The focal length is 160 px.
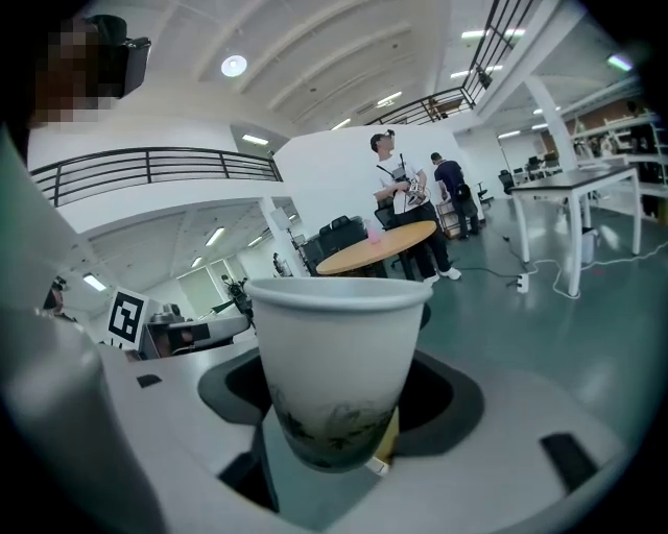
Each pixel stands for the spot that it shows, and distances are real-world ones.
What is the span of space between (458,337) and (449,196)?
101.08 inches

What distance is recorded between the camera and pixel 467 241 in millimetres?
2054

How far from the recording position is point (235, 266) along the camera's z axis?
19.444 ft

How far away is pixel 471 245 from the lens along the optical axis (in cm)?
187.2

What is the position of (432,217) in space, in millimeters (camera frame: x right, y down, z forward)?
(998, -499, 1445)

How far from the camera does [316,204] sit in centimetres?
355.6

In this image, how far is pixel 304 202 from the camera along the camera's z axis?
3.689m

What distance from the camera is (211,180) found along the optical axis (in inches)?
83.42

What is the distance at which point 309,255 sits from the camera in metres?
3.206

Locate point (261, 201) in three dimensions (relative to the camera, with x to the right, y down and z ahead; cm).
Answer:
(-162.1, -140.7, 315.3)

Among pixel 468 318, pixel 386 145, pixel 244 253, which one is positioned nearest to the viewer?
pixel 468 318

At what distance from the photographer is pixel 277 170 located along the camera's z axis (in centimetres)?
382.1

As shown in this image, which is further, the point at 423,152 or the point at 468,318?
the point at 423,152

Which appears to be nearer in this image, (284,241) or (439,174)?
(439,174)

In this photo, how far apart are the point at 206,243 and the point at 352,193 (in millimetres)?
4174

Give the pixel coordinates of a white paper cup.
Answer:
(335,364)

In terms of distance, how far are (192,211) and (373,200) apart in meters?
3.375

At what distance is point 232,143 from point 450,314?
521.2cm
